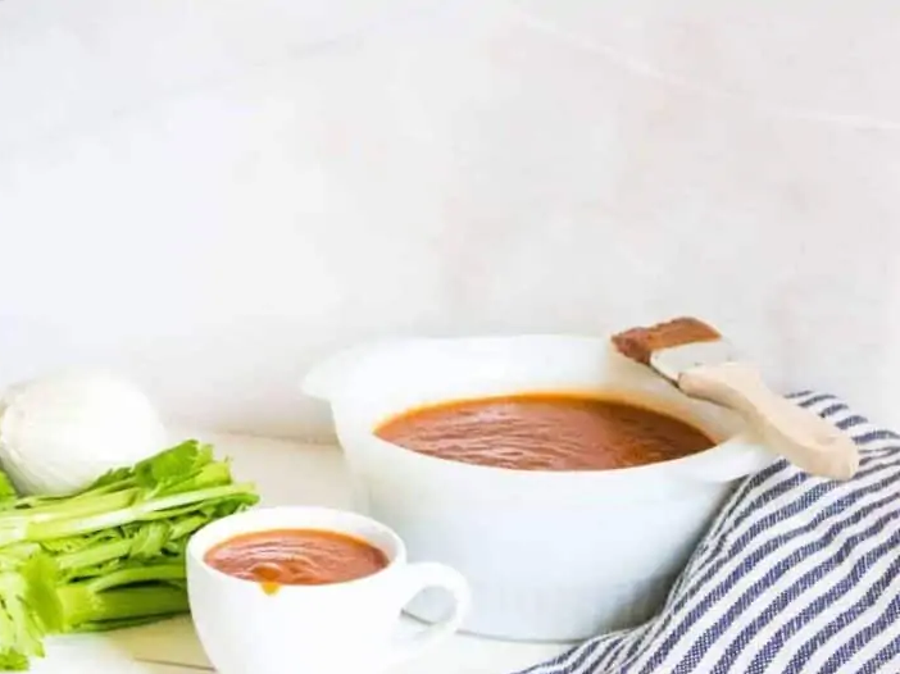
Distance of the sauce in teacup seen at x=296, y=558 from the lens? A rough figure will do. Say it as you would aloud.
One hundred eighteen centimetres.
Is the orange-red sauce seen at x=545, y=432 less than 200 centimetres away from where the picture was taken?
Yes.
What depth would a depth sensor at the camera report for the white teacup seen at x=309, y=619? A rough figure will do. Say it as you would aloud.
One hundred fourteen centimetres.
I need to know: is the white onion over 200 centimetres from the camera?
No.
